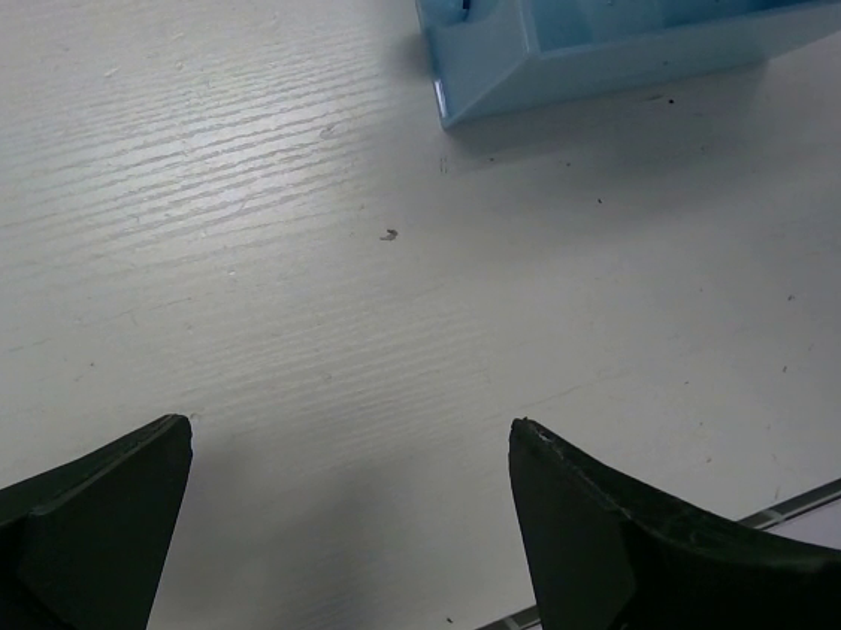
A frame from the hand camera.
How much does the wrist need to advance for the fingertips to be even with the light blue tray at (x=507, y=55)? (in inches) 4.1
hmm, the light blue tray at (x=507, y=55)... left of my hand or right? right
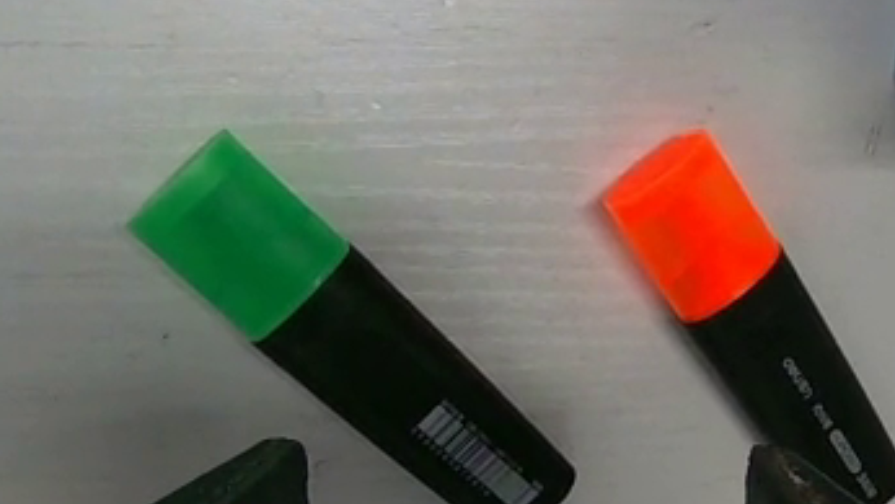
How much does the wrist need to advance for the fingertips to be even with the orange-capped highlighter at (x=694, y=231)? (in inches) 2.7
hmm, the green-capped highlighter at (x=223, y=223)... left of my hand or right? left
